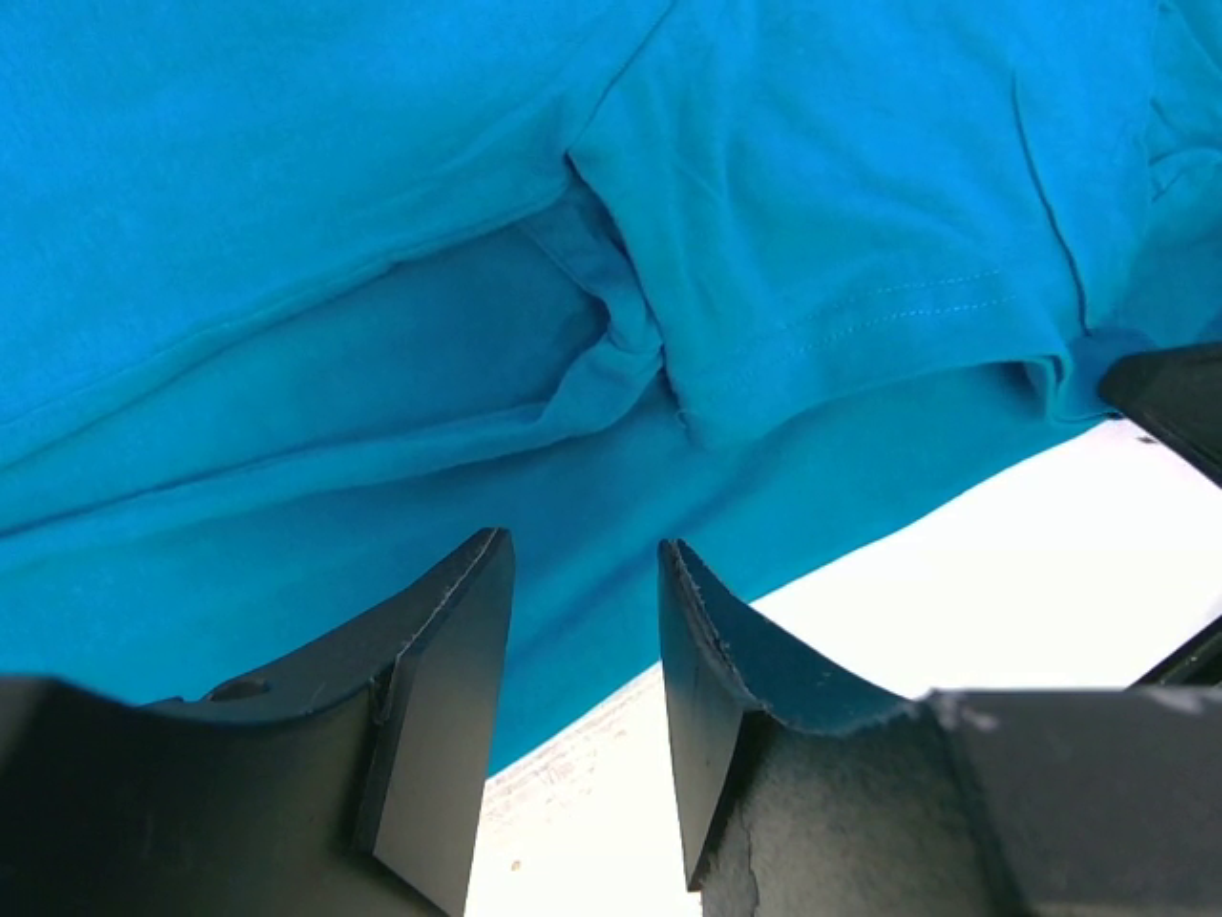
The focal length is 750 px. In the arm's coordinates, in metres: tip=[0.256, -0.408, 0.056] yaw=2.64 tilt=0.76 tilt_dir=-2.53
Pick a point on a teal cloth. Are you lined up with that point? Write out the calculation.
Teal cloth: pixel (375, 281)
Where the gripper would land, going straight down: (532, 508)
Error right in the image ≈ -0.033 m
Error up in the image ≈ 0.052 m
Image right, in the arm's axes = (cos(yaw), sin(yaw)) = (cos(2.64), sin(2.64)) = (-0.877, 0.481)
Image up, in the arm's axes = (-sin(yaw), cos(yaw)) = (-0.481, -0.877)
Move = error right · image right + error up · image up = -0.033 · (-0.877, 0.481) + 0.052 · (-0.481, -0.877) = (0.004, -0.061) m
Goal = tip + move = (0.256, -0.408) + (0.004, -0.061) = (0.260, -0.469) m
Distance to move = √(0.004² + (-0.061)²) = 0.061 m
Lined up (within 0.02 m)? 0.061 ≥ 0.02, so no
